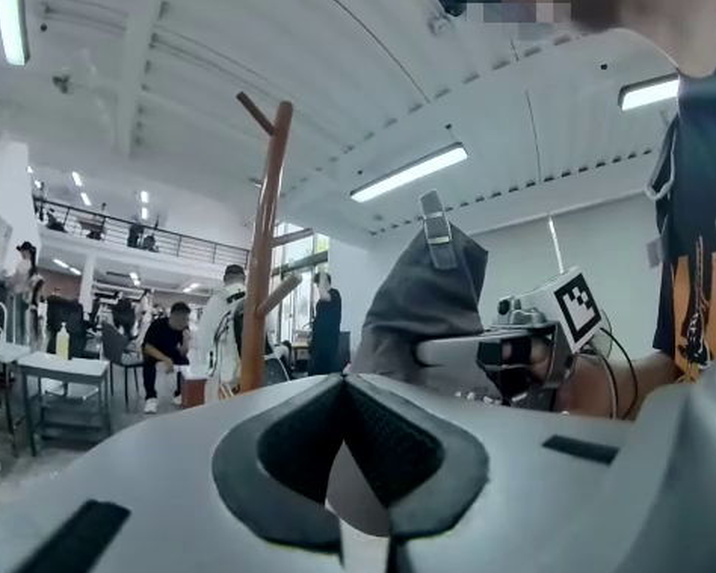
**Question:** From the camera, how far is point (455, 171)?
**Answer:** 230.5cm

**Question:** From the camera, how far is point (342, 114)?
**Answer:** 153.3cm

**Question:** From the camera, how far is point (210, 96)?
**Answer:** 118.1cm

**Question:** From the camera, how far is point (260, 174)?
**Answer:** 226.2cm

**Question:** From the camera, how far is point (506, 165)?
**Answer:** 212.1cm

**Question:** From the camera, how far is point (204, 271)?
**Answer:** 512.8cm

